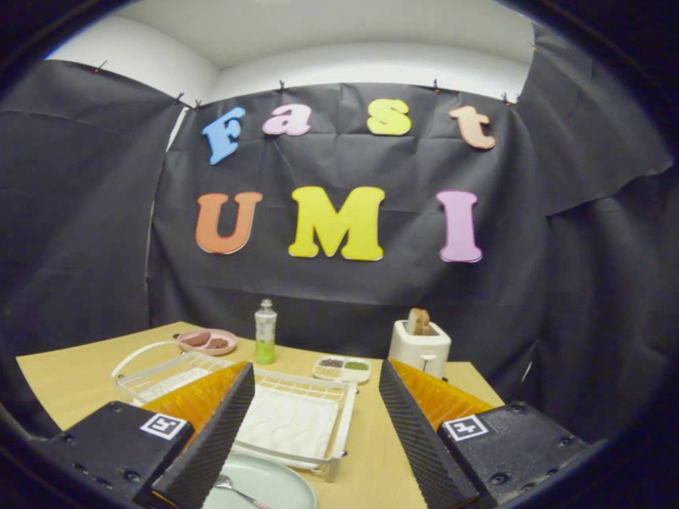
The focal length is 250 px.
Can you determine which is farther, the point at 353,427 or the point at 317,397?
the point at 317,397

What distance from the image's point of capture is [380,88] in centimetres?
92.4

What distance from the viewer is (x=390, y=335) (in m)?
0.834

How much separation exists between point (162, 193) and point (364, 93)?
1092mm

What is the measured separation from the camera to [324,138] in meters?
0.934

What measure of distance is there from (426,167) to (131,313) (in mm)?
1446

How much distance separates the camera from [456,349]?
0.796 m

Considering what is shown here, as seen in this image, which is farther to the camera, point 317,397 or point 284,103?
point 284,103

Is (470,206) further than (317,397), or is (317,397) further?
(470,206)

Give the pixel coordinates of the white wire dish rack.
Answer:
[292, 425]

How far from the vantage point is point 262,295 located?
35.78 inches

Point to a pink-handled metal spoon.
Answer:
[265,503]

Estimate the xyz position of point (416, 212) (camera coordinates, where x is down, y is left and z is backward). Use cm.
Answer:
(-17.4, -27.5, -86.8)

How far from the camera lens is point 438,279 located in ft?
2.732

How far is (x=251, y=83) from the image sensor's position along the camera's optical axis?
104.1 cm

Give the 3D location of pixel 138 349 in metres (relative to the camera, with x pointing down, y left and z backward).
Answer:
(0.328, 0.615, -0.538)

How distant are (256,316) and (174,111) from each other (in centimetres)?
132.4

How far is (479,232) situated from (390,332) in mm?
528

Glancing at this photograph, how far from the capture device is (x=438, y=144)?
34.19 inches
